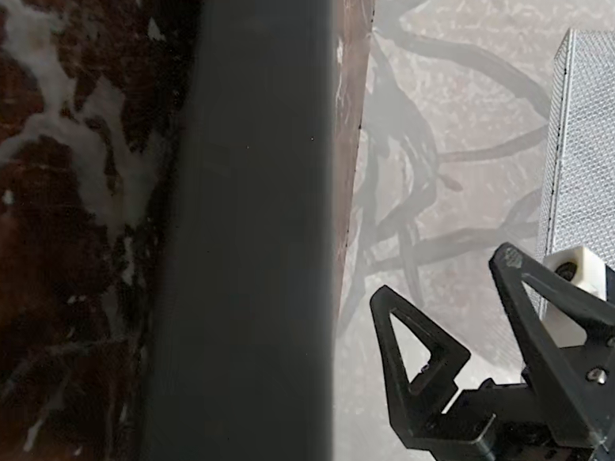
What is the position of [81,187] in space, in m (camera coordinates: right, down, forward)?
(-0.049, -0.009, 0.119)

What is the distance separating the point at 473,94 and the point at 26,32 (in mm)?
577

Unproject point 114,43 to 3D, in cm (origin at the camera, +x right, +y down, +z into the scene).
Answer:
(-4.4, -4.0, 12.5)

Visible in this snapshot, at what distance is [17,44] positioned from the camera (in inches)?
3.80

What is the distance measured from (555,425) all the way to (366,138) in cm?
44.9

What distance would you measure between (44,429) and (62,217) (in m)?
0.043

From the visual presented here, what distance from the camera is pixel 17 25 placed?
0.315 feet

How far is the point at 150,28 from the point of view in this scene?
0.457ft

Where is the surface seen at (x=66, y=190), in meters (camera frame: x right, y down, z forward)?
(-0.051, -0.008, 0.114)

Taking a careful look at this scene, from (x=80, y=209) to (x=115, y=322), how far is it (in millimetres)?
33

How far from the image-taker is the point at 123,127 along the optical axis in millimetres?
132

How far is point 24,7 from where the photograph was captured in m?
0.097

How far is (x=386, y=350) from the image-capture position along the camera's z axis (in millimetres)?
305

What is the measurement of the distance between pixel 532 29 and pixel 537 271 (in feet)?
1.514

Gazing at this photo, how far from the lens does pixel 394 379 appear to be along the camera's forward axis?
305mm

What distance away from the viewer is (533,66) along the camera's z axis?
0.599 metres

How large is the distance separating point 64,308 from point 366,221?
20.56 inches

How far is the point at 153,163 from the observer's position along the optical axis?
0.148 metres
